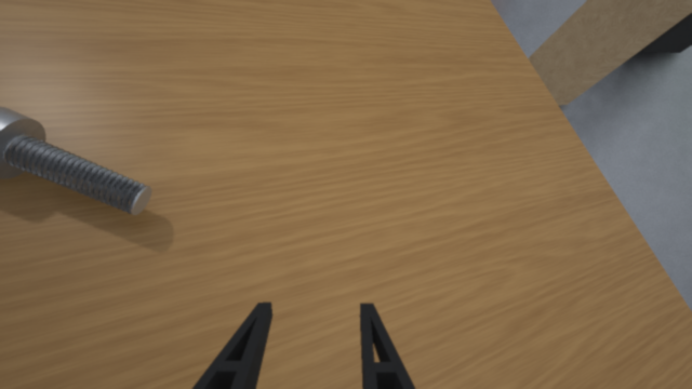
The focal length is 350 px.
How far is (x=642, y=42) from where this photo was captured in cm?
125.4

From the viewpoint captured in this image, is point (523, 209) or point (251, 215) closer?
point (251, 215)

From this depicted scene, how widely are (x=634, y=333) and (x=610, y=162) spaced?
156.3cm

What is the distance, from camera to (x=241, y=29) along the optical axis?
257 mm

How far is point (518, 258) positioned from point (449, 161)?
3.44 inches

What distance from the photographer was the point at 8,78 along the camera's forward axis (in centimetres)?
18.5

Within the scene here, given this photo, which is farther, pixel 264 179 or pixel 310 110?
pixel 310 110

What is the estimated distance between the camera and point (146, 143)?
0.195 m

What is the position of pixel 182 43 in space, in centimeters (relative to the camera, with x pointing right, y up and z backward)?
(-11.1, 10.2, -23.3)

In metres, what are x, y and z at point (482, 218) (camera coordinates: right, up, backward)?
(0.102, -0.018, -0.256)

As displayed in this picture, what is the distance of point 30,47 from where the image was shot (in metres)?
0.197

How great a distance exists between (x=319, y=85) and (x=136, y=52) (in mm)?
120

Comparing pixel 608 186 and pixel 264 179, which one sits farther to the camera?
pixel 608 186

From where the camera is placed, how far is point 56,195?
0.169 metres

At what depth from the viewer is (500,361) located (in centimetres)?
21.1

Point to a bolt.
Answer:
[63, 165]

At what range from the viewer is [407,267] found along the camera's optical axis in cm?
21.7

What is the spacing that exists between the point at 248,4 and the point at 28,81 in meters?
0.154
